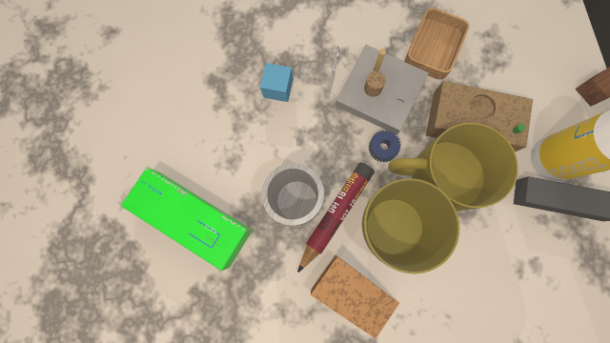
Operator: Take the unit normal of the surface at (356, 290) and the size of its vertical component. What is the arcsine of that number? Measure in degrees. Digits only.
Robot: 65
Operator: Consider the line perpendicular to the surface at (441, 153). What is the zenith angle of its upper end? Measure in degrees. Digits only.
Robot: 0
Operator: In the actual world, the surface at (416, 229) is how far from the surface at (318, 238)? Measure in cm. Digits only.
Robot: 10
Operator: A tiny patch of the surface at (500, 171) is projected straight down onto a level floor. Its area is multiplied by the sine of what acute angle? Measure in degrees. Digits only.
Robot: 1
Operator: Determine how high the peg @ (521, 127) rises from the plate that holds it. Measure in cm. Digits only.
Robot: 1
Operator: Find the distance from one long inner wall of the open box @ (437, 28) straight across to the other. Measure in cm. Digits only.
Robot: 5
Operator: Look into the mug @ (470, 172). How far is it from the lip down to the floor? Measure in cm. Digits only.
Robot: 6
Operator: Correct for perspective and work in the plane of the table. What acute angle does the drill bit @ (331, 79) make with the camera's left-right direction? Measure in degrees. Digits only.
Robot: 77
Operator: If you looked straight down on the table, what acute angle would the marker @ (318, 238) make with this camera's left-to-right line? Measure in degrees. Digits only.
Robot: 56
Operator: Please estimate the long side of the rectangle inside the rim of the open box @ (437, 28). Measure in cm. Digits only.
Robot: 6
